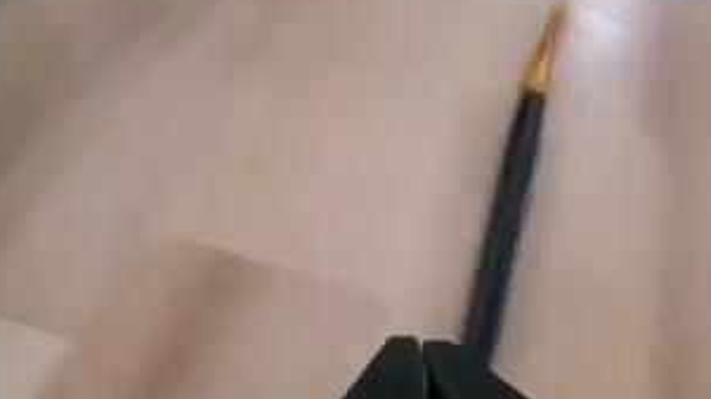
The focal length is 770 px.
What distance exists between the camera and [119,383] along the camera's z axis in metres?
0.116

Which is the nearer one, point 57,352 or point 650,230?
point 57,352

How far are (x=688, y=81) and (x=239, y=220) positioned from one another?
0.405ft

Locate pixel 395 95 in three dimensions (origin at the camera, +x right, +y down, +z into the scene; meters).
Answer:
(0.009, -0.024, 0.178)

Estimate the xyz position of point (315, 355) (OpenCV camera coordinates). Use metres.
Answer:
(-0.007, 0.025, 0.123)

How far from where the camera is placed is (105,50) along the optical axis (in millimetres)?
179

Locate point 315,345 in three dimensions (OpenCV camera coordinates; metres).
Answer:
(-0.007, 0.024, 0.125)

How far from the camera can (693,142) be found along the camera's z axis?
0.177 m

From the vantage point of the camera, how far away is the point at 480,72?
0.190m

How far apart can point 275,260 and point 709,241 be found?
87 mm

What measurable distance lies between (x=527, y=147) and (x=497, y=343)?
5.3 centimetres

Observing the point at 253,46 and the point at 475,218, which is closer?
the point at 475,218

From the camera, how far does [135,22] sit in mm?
189

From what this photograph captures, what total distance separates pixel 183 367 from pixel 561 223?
0.259ft

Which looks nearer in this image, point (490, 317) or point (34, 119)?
point (490, 317)

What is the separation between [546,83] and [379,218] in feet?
0.211

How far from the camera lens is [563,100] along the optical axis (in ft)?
0.603

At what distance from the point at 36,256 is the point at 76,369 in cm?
2.6

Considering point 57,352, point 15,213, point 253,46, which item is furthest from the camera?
point 253,46

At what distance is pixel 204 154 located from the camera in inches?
6.14

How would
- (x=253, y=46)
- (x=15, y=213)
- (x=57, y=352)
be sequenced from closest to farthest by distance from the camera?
(x=57, y=352) → (x=15, y=213) → (x=253, y=46)

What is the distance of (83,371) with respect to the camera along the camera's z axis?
116 mm

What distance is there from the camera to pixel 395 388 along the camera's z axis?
8.6 cm
